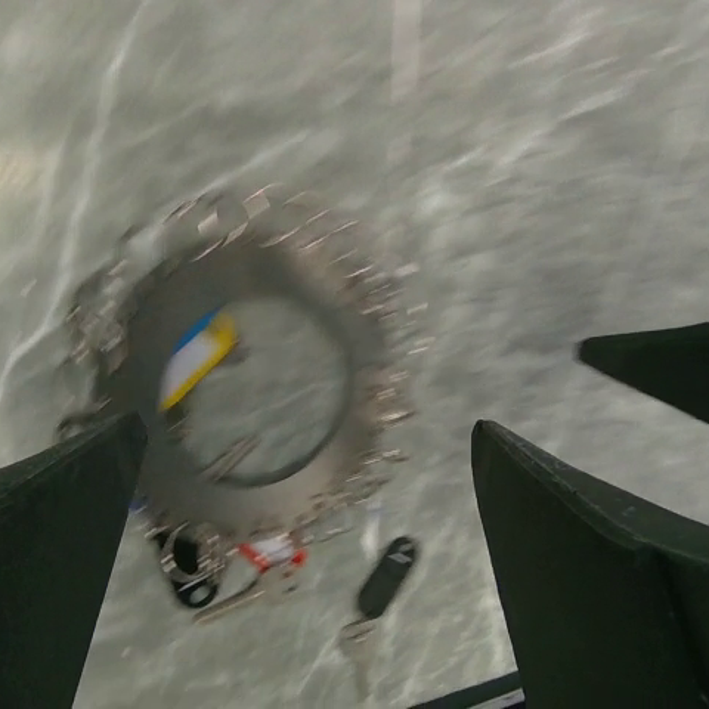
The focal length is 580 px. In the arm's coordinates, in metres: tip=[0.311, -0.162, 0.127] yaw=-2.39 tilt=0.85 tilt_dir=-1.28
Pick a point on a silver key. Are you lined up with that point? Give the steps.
Silver key: at (356, 635)
Where the gripper would land if it went straight down: (197, 366)
Offset right in the image: about 0.085 m
Offset up in the image: about -0.153 m
Image right, in the arm's axes = (cos(yaw), sin(yaw)) = (cos(-2.39), sin(-2.39)) = (-0.731, -0.683)
Image up, in the arm's axes = (-sin(yaw), cos(yaw)) = (0.683, -0.731)
Move = offset right * image right + offset up * image up = 0.085 * (-0.731, -0.683) + (-0.153) * (0.683, -0.731) = (-0.167, 0.054) m
Target = tip + move = (0.311, -0.162) + (-0.167, 0.054) = (0.144, -0.108) m
Distance to move = sqrt((-0.167)^2 + 0.054^2) = 0.176 m
Lined up (within 0.02 m)? 0.176 >= 0.02, so no
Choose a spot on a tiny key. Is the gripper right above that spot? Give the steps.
Tiny key: at (380, 590)
Where the gripper would land if it went straight down: (197, 366)
Offset right in the image: about 0.096 m
Offset up in the image: about -0.128 m
Image right, in the arm's axes = (cos(yaw), sin(yaw)) = (cos(-2.39), sin(-2.39)) = (-0.731, -0.683)
Image up, in the arm's axes = (-sin(yaw), cos(yaw)) = (0.683, -0.731)
Move = offset right * image right + offset up * image up = 0.096 * (-0.731, -0.683) + (-0.128) * (0.683, -0.731) = (-0.158, 0.028) m
Target = tip + move = (0.311, -0.162) + (-0.158, 0.028) = (0.153, -0.134) m
Distance to move = sqrt((-0.158)^2 + 0.028^2) = 0.160 m
Lined up (within 0.02 m)? 0.160 >= 0.02, so no
